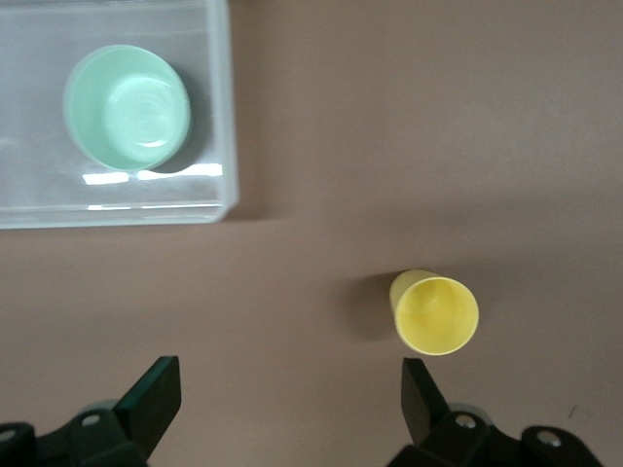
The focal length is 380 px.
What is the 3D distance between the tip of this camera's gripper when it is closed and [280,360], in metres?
0.29

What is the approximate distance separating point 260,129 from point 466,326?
0.29 m

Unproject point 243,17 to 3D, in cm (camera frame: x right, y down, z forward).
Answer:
(-7.5, -23.3, 39.6)

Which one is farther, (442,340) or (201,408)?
(201,408)

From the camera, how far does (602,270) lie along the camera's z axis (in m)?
0.43

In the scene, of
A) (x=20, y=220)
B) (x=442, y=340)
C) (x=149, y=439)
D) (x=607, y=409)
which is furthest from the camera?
(x=607, y=409)

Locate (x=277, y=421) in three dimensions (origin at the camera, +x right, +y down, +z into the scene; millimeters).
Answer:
(-45, 223, 455)

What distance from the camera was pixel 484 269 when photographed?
1.411ft

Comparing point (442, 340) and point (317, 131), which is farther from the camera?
point (317, 131)

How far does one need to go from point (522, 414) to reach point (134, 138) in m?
0.56

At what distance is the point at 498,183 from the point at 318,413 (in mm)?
341

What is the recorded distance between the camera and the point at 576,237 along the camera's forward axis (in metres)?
0.42

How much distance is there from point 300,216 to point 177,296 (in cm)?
17.0

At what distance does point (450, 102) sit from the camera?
406 mm

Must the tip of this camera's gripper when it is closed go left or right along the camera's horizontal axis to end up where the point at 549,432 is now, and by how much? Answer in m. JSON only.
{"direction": "right", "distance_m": 0.072}

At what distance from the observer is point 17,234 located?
0.43 meters

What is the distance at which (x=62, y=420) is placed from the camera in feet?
1.50

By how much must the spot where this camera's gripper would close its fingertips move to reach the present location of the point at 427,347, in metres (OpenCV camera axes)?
(0.119, 0.044, 0.197)

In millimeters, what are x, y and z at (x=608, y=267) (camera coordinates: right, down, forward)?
(338, 34, 429)

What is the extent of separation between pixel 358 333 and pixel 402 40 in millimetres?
327

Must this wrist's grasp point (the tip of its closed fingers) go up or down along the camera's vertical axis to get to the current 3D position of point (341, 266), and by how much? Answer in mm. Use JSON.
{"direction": "up", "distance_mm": 30}

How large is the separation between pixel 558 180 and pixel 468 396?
0.27 m

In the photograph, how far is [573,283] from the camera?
0.43m

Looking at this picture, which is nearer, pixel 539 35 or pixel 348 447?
pixel 539 35

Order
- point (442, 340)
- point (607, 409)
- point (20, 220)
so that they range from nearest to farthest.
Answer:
point (442, 340)
point (20, 220)
point (607, 409)

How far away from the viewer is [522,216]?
16.61 inches

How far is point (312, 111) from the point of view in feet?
1.34
